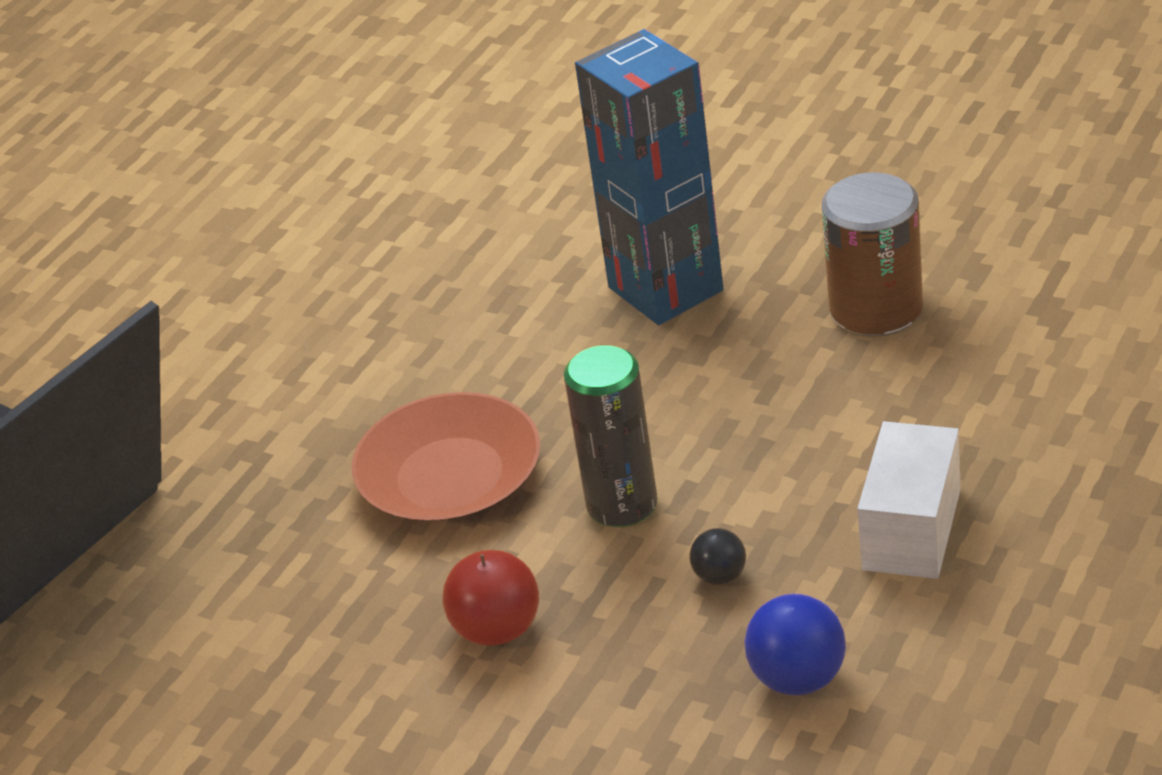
### So how far is the block seen at <910, 499> from pixel <697, 242>? Report lengths in meters.
0.35 metres

### How far away does the ball seen at <717, 556> sit from the point where this was shot? Report lengths in meters.
1.62 metres

### Compute the depth of the block seen at <910, 499> in camera coordinates. Report lengths in meters.
1.60 metres

